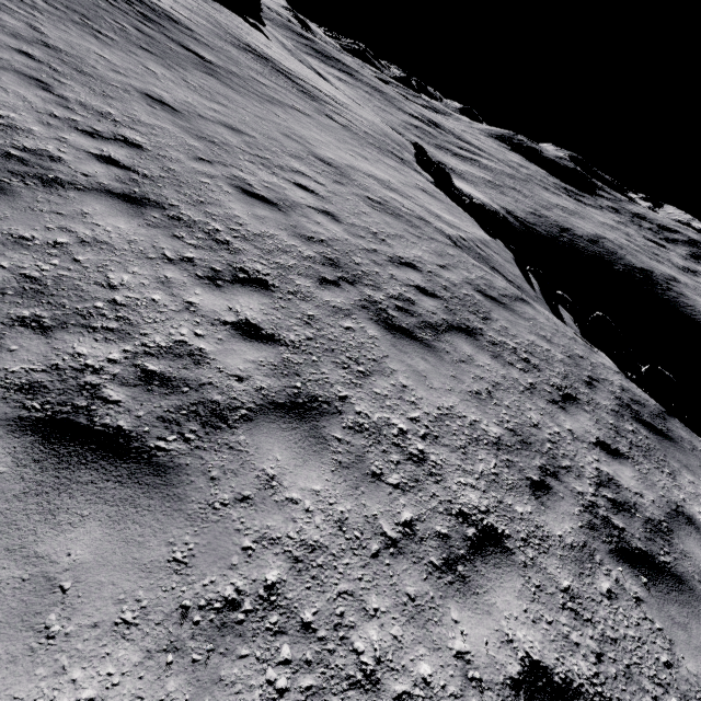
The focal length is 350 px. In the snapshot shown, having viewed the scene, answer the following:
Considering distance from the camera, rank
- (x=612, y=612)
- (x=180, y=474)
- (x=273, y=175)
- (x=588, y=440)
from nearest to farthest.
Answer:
(x=180, y=474) → (x=612, y=612) → (x=588, y=440) → (x=273, y=175)

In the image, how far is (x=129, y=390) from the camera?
2.97 meters

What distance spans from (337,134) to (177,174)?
38.1 feet

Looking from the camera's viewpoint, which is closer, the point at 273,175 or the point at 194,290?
the point at 194,290

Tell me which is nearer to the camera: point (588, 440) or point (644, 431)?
point (588, 440)

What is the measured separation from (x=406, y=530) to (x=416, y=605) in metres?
0.55

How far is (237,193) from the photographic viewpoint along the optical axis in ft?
22.0

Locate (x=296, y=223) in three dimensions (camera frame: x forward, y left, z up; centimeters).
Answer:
(684, 106, 247)

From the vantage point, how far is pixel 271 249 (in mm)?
5715

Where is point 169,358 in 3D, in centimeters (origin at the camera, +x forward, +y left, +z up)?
(337, 174, -8)

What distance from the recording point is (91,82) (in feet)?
24.4

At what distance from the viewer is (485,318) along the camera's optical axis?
746 centimetres

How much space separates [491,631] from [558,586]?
104cm

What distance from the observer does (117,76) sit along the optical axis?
27.3ft

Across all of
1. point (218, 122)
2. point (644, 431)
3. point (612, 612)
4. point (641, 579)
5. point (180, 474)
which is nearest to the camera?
point (180, 474)

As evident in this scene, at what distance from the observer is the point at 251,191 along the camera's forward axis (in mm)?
7078

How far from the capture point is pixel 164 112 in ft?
26.7

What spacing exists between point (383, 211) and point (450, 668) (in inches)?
382

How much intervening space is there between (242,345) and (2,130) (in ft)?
16.1

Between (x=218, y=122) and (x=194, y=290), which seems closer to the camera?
(x=194, y=290)

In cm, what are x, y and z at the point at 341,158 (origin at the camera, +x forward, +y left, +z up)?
(1247, 33, 684)

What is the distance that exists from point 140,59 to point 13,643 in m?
13.8

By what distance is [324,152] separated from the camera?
12.0m
